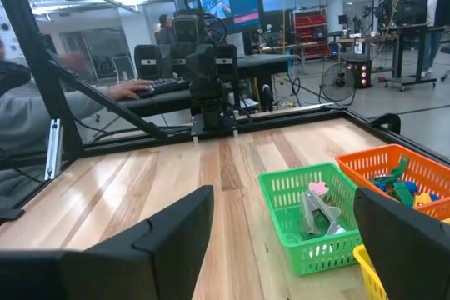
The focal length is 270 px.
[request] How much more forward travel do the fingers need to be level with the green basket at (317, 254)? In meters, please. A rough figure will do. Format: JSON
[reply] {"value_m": 0.13}
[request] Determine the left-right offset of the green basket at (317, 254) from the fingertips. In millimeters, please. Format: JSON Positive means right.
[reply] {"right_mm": 48}
